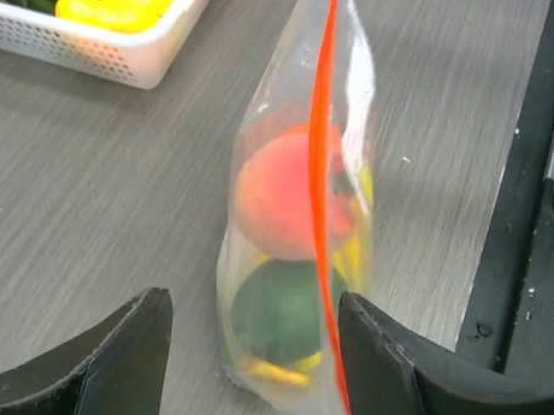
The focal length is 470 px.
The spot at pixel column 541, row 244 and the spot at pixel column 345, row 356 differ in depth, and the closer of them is the spot at pixel column 345, row 356.
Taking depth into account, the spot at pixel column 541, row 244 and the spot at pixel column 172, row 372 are 358 mm apart.
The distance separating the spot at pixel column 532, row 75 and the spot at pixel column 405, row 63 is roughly 157 mm.
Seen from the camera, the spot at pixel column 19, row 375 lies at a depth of 80 mm.
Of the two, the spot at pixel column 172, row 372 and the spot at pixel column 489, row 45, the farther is the spot at pixel column 489, row 45.
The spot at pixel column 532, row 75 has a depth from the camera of 580 mm.
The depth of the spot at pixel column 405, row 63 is 565 mm.
